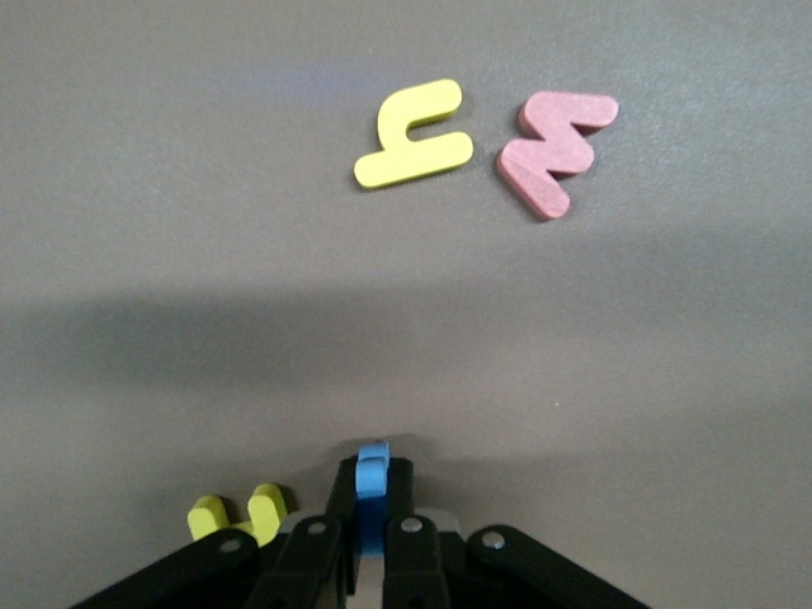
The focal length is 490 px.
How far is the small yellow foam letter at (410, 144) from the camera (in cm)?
13.4
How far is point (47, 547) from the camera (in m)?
0.166
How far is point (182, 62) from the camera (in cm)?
14.2
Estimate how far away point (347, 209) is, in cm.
14.7
